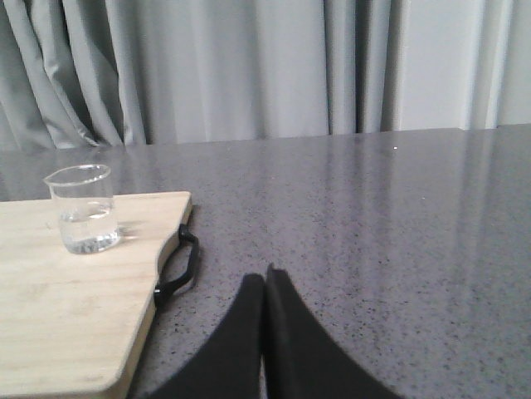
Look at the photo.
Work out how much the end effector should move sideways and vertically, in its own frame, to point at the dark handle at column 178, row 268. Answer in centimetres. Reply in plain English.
Move 7.2 cm left and 10.7 cm down.

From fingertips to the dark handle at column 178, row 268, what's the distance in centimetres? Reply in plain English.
It measures 23.2 cm.

